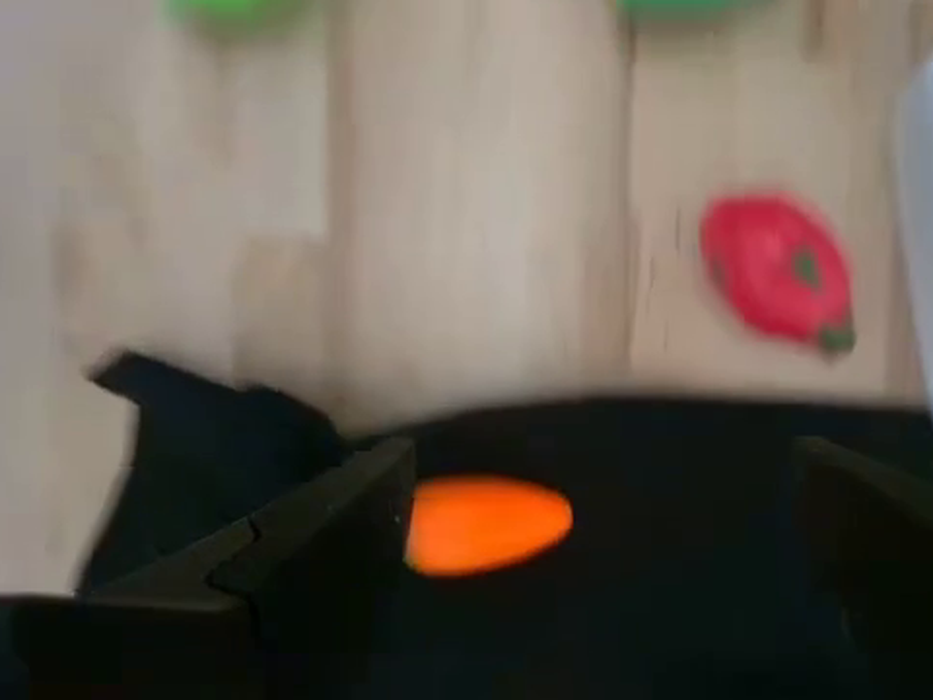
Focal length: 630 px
**Camera distance of the red toy fruit at (772, 251)?
Options: 196.0 cm | 95.6 cm | 46.6 cm | 22.7 cm**
22.7 cm

**Is the red toy fruit at (772, 251) leftwards compared to the claw?
Options: Yes | No**
No

**In the wrist camera image, does the gripper need to move up or down to point straight at the red toy fruit at (772, 251)?
Options: up | down**
up

